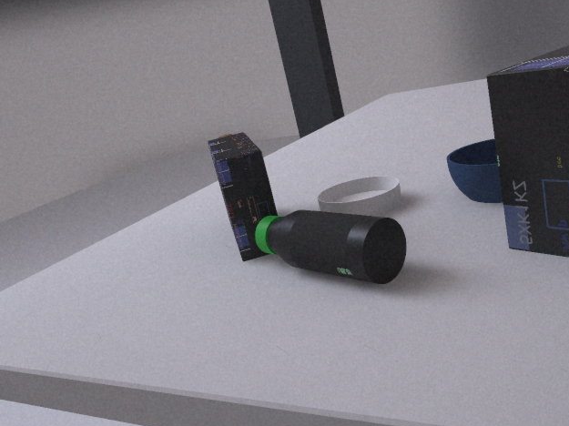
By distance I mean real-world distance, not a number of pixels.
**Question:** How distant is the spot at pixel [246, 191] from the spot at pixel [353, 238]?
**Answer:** 132 millimeters

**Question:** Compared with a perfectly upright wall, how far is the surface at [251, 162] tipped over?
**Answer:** 0 degrees

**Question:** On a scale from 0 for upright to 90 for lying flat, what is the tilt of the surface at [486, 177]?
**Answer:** 7 degrees

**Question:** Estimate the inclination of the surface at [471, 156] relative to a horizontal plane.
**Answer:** 83 degrees

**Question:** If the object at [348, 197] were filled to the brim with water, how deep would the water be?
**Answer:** 14 millimeters

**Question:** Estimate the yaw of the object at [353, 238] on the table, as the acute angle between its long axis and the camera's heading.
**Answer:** 37 degrees

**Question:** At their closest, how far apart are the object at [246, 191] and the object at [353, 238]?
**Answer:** 9 millimeters

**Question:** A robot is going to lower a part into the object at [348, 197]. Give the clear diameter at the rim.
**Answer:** 76 millimeters

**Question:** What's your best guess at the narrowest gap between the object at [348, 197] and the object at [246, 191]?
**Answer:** 45 millimeters

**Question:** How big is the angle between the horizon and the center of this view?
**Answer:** 16 degrees

